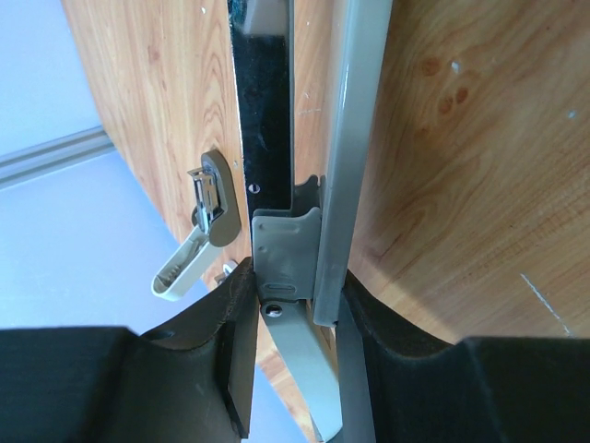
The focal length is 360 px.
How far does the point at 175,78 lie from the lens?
0.781 feet

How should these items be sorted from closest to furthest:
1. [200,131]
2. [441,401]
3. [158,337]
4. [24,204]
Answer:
[441,401] → [158,337] → [200,131] → [24,204]

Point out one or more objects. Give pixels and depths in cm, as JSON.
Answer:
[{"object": "grey stapler", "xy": [288, 247], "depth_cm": 11.7}]

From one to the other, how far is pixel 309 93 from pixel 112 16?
9.50 inches

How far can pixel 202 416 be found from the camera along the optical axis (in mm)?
65

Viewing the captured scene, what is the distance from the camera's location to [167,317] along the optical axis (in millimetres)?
470

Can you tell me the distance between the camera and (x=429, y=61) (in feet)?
0.308

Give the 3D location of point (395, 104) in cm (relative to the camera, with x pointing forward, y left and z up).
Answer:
(10.9, -2.9, 3.6)

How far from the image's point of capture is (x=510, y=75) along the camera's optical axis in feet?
0.263

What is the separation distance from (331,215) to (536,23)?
0.062 m

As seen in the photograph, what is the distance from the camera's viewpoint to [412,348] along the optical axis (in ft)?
0.219

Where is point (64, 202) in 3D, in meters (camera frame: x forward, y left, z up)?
(0.515, 0.340, 0.032)

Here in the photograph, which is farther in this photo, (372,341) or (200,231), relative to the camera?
(200,231)

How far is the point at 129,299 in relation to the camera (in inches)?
18.57

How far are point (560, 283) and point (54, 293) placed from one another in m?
0.532

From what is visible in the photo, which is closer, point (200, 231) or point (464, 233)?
point (464, 233)

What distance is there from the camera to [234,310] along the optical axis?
9.2cm

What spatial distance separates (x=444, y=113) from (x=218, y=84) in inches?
5.36
